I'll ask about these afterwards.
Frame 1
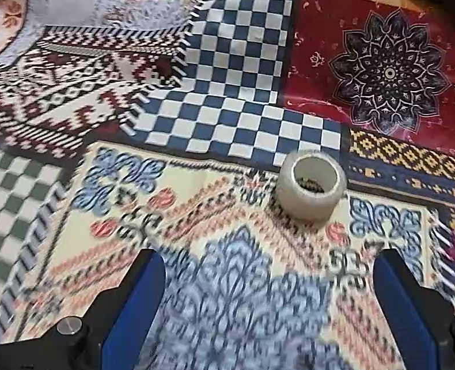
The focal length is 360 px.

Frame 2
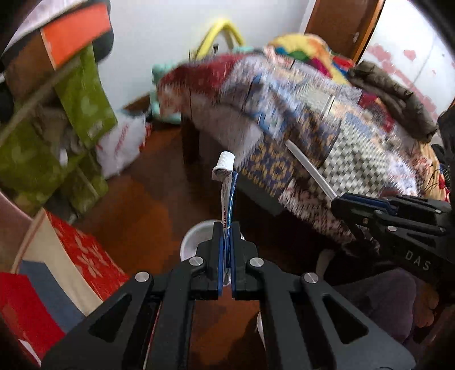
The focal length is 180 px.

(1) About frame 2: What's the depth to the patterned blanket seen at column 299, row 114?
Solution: 35.4 centimeters
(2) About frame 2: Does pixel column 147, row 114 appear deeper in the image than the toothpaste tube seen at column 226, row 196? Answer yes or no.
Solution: yes
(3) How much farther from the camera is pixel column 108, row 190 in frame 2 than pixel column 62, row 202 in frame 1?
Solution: 46.1 centimeters
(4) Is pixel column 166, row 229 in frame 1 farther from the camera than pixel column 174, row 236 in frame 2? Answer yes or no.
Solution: no
